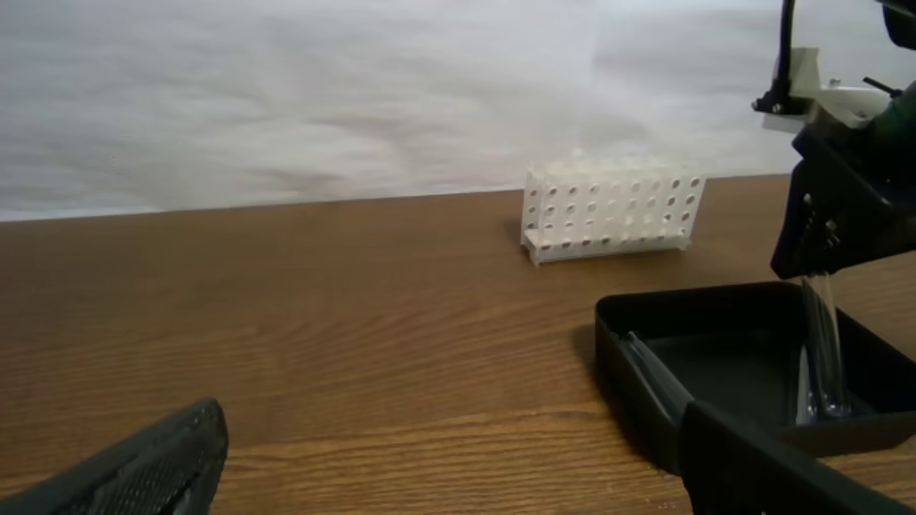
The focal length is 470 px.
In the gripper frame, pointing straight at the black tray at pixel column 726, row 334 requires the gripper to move down.
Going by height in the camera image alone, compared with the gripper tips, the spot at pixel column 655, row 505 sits lower.
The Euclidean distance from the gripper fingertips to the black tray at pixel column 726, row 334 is 37 cm.
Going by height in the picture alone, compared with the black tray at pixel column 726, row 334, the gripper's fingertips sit lower.
